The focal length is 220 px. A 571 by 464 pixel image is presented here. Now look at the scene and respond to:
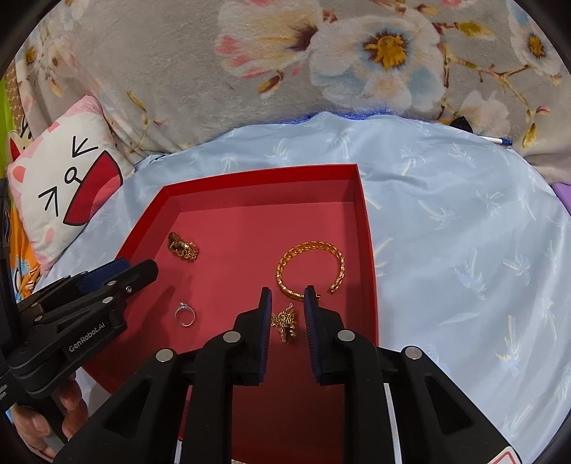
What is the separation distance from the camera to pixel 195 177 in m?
0.331

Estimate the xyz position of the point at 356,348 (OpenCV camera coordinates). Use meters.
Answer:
(0.025, 0.038, 0.069)

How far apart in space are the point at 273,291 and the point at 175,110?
1.342 ft

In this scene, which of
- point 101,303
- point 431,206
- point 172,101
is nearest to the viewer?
point 101,303

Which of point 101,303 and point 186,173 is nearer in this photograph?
point 101,303

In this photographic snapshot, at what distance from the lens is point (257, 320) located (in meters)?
0.088

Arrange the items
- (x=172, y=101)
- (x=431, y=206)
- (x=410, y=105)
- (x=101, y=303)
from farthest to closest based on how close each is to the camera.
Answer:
(x=172, y=101) > (x=410, y=105) > (x=431, y=206) > (x=101, y=303)

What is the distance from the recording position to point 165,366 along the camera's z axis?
0.057 meters

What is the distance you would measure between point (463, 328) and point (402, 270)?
0.077 metres

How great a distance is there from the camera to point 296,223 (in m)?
0.230

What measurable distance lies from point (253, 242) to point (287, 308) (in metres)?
0.082

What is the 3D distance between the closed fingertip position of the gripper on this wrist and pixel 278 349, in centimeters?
5.2

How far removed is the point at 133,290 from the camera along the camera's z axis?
4.90 inches

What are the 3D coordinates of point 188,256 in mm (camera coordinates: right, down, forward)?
(-104, 17, 218)

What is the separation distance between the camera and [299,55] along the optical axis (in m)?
0.249

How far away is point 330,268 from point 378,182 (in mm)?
131

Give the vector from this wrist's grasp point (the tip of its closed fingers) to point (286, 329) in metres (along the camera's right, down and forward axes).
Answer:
(-0.002, 0.032, 0.031)

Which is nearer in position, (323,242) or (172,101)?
(323,242)

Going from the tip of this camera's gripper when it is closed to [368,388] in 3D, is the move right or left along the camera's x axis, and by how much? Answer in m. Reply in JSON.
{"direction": "right", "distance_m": 0.023}

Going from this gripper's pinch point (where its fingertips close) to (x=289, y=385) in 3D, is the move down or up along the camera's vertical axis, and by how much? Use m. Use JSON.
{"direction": "down", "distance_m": 0.067}

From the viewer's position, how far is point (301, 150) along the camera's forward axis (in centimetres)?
28.1

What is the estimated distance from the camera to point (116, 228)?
30.4 centimetres

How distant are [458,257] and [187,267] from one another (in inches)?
10.88

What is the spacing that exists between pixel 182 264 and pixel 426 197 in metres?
0.285

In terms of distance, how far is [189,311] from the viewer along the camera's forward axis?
185 millimetres

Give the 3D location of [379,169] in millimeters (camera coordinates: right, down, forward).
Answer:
(114, -88, 248)

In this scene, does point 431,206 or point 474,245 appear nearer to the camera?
point 474,245
